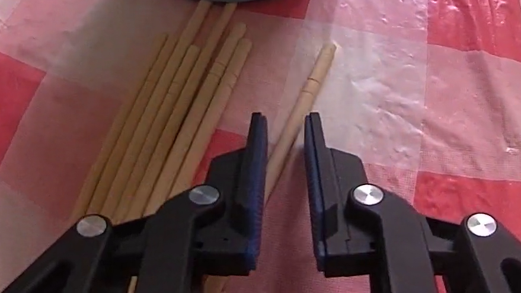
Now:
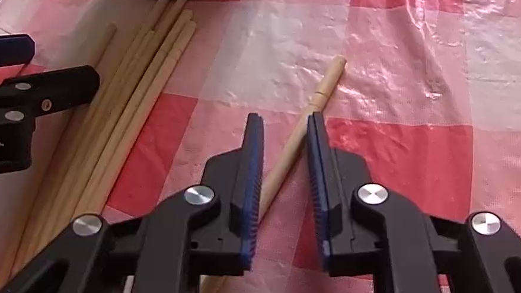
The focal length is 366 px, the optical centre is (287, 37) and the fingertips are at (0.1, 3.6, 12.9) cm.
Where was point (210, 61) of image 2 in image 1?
[276, 95]
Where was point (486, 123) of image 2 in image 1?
out of view
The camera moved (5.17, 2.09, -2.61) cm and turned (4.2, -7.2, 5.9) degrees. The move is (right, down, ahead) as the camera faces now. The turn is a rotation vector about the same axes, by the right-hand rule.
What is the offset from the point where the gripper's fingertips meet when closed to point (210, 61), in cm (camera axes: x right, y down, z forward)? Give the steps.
Match in image 1: (276, 95)
Lens distortion: small
With the camera's turn undone = (276, 95) rotated by (-4.2, 7.2, -5.9) degrees = (330, 122)
Parallax in x = 330 - 210 = 120 px
Pixels from centre = 330 - 287 = 43 px
Depth = (focal length * move right - pixels from centre * move ahead) / parallax = (366 * 5.17 - 43 * (-2.61)) / 120 = (1892.22 - (-112.23)) / 120 = 2004.45 / 120 = 16.7 cm
Right of the camera = (x - centre x) * depth / focal length = (210 - 287) * 16.7 / 366 = -3.5 cm
Down from the camera = (y - centre y) * depth / focal length = (61 - 37) * 16.7 / 366 = 1.1 cm
From the fingertips = (right, down, depth) - fingertips = (-3.5, 1.1, 16.7) - (0.1, 3.6, 12.9) = (-3.6, -2.5, 3.8) cm
Would closing now pinch that exact spot? no
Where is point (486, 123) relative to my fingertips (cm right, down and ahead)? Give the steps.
Match in image 1: out of view, so can't triangulate
Depth by eye ~ 11.8 cm
Right of the camera ~ 7.4 cm
Down from the camera ~ 3.2 cm
From the fingertips = (right, down, depth) - fingertips = (7.4, 3.2, 11.8) - (0.1, 3.6, 12.9) = (7.3, -0.4, -1.1) cm
Would closing now pinch that exact spot? no
